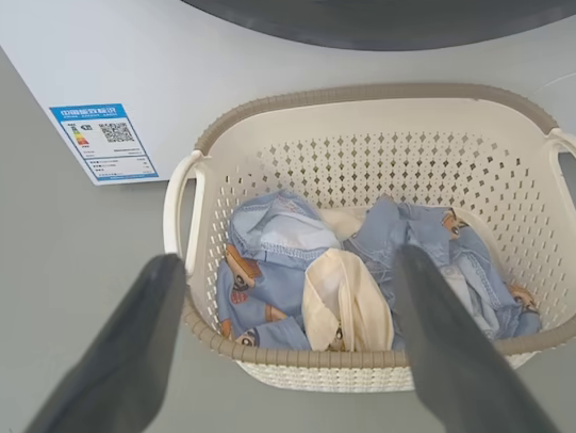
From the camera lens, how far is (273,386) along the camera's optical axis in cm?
45.4

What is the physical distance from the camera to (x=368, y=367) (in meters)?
0.314

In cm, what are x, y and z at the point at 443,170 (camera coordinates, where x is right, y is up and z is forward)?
(14.2, 4.2, 48.1)

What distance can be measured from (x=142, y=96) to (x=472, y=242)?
31.3cm

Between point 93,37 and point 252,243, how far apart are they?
0.673 feet

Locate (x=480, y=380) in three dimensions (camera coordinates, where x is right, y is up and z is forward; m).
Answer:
(0.027, -0.023, 0.076)

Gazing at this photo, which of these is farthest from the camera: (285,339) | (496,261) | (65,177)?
(65,177)

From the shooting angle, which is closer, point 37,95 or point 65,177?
point 37,95

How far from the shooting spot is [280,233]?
1.462ft

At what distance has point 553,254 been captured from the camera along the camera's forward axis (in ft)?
1.280

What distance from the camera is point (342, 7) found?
333mm

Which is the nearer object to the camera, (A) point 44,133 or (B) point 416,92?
(B) point 416,92

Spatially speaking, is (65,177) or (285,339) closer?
(285,339)

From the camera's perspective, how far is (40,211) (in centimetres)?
57.4

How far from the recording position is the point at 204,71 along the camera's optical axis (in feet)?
1.399

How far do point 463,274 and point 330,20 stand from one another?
222mm

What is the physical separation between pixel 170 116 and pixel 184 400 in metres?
0.242

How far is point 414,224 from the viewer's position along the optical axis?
0.443 metres

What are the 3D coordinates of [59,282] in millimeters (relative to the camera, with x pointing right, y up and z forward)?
(-222, -64, 529)

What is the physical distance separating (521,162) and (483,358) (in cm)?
38.6

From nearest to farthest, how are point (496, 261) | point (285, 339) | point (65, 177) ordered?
point (285, 339), point (496, 261), point (65, 177)

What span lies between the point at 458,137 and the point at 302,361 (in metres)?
0.245

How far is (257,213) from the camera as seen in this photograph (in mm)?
468
